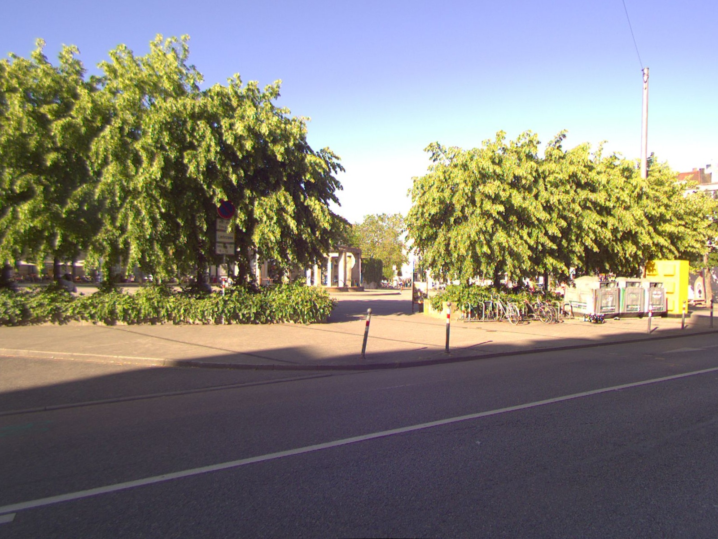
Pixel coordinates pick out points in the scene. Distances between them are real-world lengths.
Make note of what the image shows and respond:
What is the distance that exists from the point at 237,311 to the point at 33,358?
559 centimetres

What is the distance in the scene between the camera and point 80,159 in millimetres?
12995

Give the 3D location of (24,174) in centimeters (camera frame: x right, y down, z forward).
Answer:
(-853, -233, 1190)

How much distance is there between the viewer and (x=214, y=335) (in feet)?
36.0

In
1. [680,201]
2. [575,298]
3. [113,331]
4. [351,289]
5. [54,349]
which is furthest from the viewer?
[351,289]

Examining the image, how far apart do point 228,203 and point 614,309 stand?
14922 millimetres

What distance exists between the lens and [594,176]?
17.5 metres

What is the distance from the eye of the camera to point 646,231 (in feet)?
63.7

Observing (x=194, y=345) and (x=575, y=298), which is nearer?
(x=194, y=345)

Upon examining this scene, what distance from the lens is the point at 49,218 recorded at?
12143mm

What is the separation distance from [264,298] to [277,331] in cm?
263

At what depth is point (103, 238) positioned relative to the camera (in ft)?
41.2

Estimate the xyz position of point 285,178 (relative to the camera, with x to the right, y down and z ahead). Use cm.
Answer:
(-227, -273, 1406)

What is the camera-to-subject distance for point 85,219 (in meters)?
13.6

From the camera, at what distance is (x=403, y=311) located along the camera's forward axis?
1742 centimetres

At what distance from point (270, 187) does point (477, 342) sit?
7682mm

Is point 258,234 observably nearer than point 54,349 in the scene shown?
No

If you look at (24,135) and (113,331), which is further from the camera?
(24,135)

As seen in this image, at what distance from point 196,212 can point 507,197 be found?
33.5 ft

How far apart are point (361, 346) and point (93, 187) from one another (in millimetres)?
7734

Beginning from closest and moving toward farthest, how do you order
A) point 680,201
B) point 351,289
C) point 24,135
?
point 24,135, point 680,201, point 351,289

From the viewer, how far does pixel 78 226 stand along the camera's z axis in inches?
498

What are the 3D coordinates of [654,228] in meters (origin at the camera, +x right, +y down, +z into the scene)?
(13.56, -1.82, 19.46)
